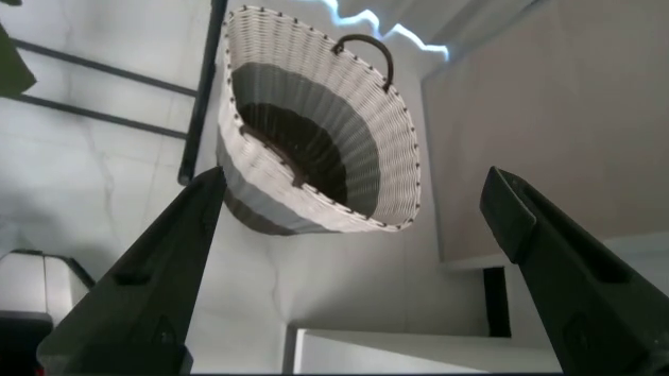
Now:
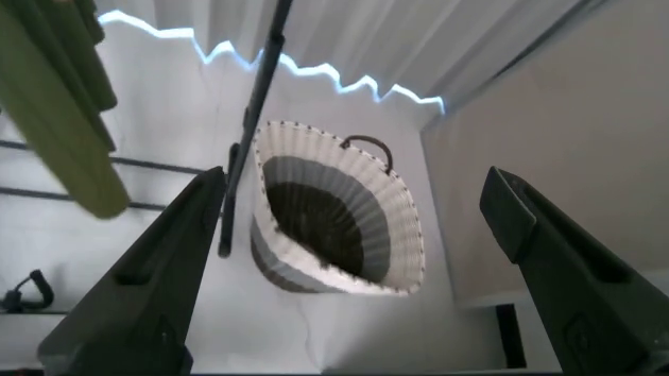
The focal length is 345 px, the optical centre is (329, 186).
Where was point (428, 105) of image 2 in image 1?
[432, 53]
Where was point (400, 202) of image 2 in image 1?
[397, 127]
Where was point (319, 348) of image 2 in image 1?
[286, 299]
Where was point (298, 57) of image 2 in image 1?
out of view
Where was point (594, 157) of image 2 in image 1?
[622, 103]
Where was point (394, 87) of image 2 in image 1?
[396, 27]
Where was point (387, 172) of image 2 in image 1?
[385, 89]
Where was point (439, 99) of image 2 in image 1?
[444, 48]
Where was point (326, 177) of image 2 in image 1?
[311, 99]
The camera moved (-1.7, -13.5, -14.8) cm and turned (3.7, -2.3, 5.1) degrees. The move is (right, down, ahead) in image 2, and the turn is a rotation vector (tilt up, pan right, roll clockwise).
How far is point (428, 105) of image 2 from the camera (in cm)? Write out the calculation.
Same point in image 1: (432, 53)
Lens distortion: small
With the camera's turn undone = (432, 53) rotated by (-3.7, 2.3, -5.1) degrees = (433, 68)
Shift in y = 68 - 105 = -37 px
Pixels from centre = 68 - 186 = -118 px
Depth = (focal length · move down - pixels from centre · move ahead) / shift = (345 · (-13.5) - (-118) · (-14.8)) / (-37) = (-4657.5 - 1746.4) / (-37) = -6403.9 / (-37) = 173.1 cm
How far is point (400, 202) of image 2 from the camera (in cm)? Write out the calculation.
Same point in image 1: (397, 127)
Lens distortion: small
With the camera's turn undone = (397, 127) rotated by (-3.7, 2.3, -5.1) degrees = (406, 143)
Shift in y = 143 - 202 = -59 px
Pixels from centre = 143 - 186 = -43 px
Depth = (focal length · move down - pixels from centre · move ahead) / shift = (345 · (-13.5) - (-43) · (-14.8)) / (-59) = (-4657.5 - 636.4) / (-59) = -5293.9 / (-59) = 89.7 cm
